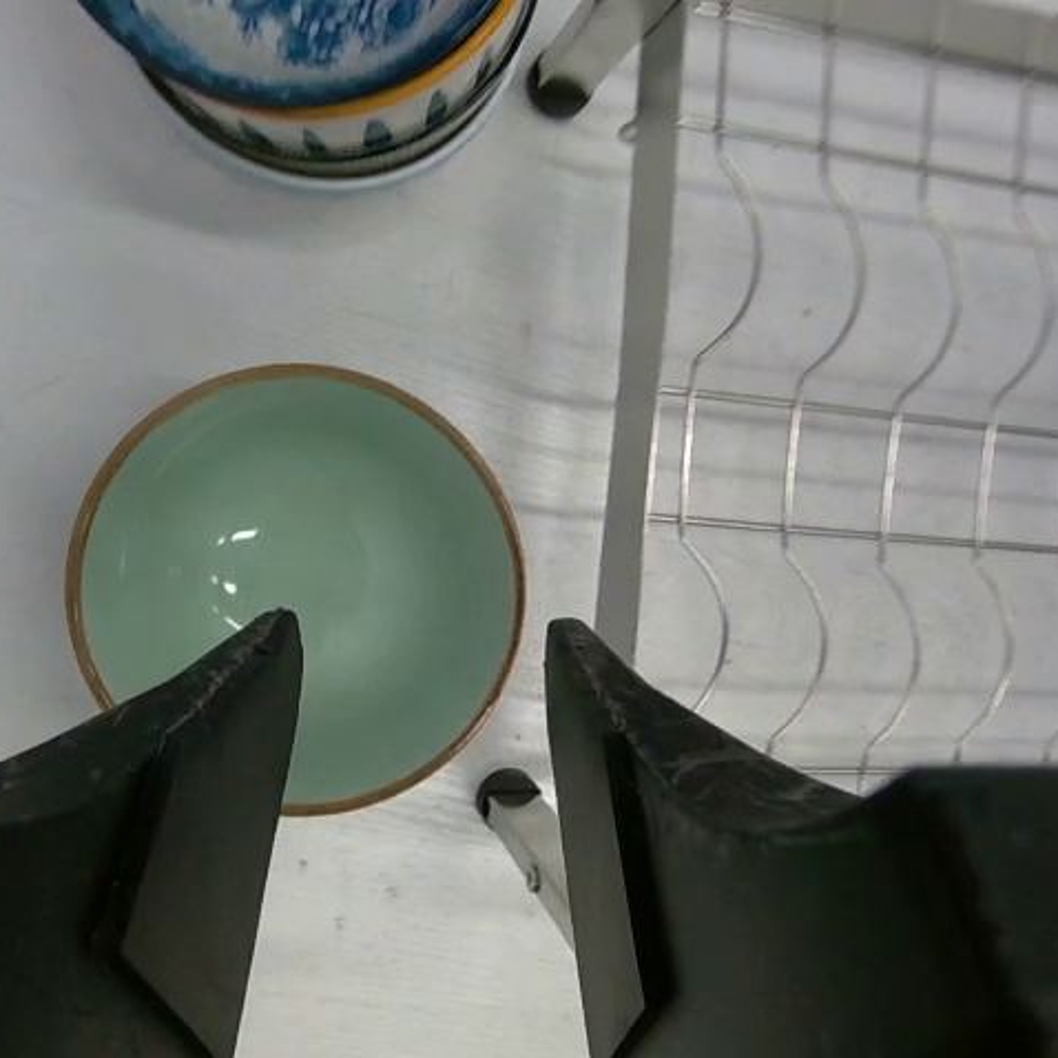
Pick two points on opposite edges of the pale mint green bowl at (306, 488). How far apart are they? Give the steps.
Real size ≈ 11.8 cm
Edge pixels: (104, 463), (499, 691)
Apparent size = √((499 - 104)² + (691 - 463)²) = 456 px
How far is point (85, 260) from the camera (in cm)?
27.9
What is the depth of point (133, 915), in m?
0.076
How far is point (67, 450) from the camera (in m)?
0.282
